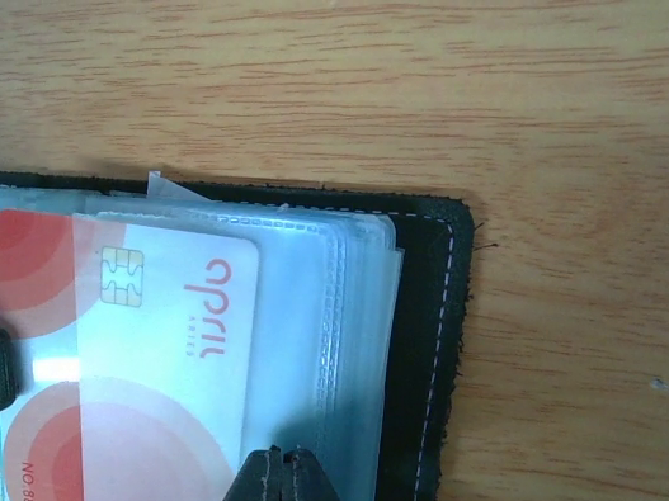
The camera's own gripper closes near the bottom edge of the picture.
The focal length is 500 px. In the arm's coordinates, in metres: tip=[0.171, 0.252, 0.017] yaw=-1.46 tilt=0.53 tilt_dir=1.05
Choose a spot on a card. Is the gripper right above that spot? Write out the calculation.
Card: pixel (127, 317)
Where the gripper would land: (303, 454)
Offset right in the image: about -0.029 m
Offset up in the image: about 0.030 m
Image right, in the arm's axes = (cos(yaw), sin(yaw)) = (cos(-1.46), sin(-1.46)) = (0.111, -0.994)
Image up, in the arm's axes = (-sin(yaw), cos(yaw)) = (0.994, 0.111)
Move = offset right * image right + offset up * image up = -0.029 * (0.111, -0.994) + 0.030 * (0.994, 0.111) = (0.027, 0.032) m
Target = tip + move = (0.171, 0.252) + (0.027, 0.032) = (0.198, 0.284) m
Length of the move = sqrt(0.027^2 + 0.032^2) = 0.042 m
Lined up (within 0.02 m)? 0.042 >= 0.02, so no
